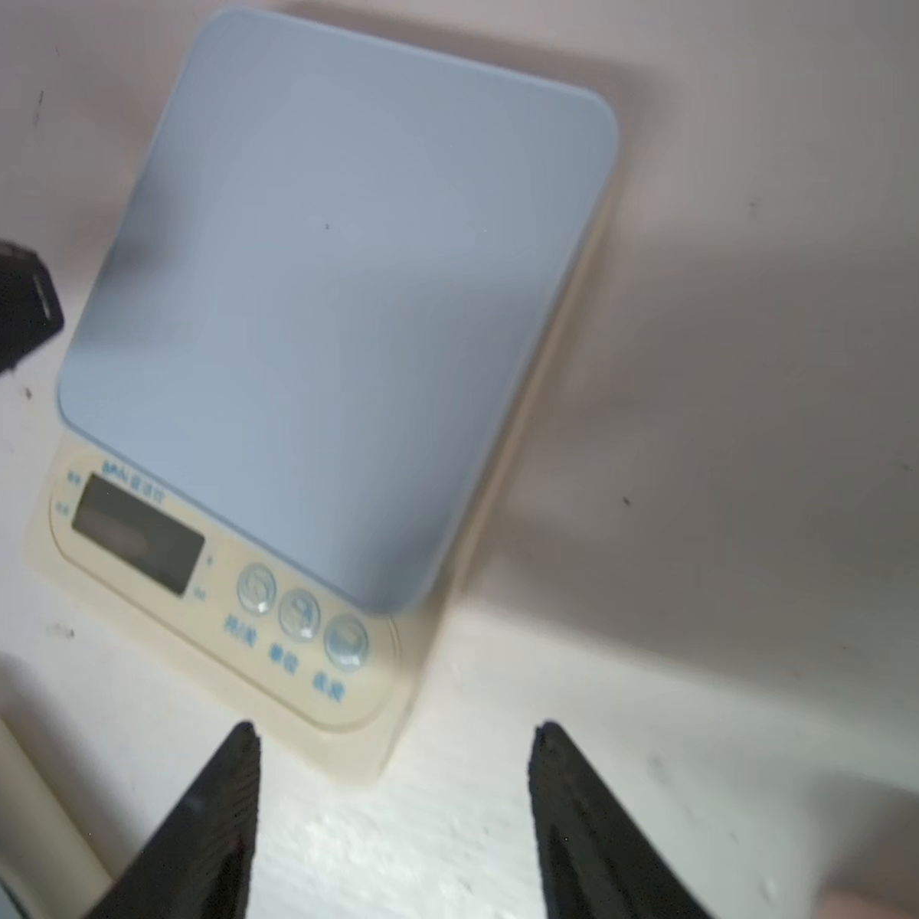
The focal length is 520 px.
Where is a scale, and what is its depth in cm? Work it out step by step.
Pixel: (309, 349)
Endpoints: (182, 668), (429, 52)
Apparent span = sqrt((429 - 182)^2 + (668 - 52)^2) = 664 px
Real span ≈ 17.1 cm
Depth = focal length * real span / apparent span = 520 * 17.1 / 664 = 13.4 cm
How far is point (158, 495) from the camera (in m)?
0.155
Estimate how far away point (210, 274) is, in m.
0.142
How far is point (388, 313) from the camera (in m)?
0.127
